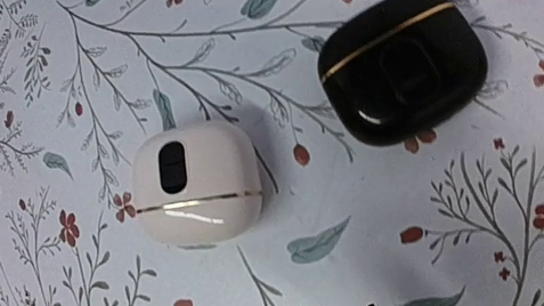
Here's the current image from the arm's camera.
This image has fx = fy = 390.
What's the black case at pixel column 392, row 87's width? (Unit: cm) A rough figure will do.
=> 5cm
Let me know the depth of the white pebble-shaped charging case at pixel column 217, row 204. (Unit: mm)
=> 127mm
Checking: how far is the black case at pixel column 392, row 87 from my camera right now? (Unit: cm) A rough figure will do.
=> 12cm
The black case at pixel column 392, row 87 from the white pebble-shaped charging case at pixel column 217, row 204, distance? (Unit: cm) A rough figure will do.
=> 7cm
